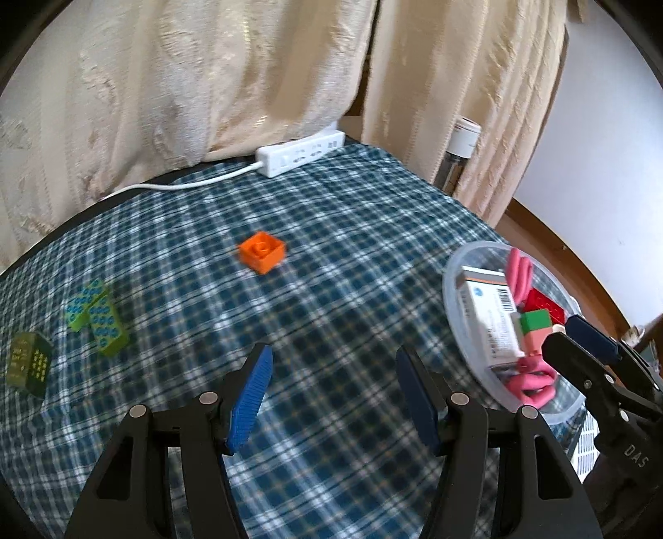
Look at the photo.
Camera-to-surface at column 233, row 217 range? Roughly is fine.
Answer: 291 mm
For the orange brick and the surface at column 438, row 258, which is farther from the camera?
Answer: the surface at column 438, row 258
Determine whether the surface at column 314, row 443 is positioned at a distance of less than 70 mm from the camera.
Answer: nope
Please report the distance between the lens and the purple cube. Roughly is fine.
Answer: no purple cube visible
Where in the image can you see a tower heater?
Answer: not in frame
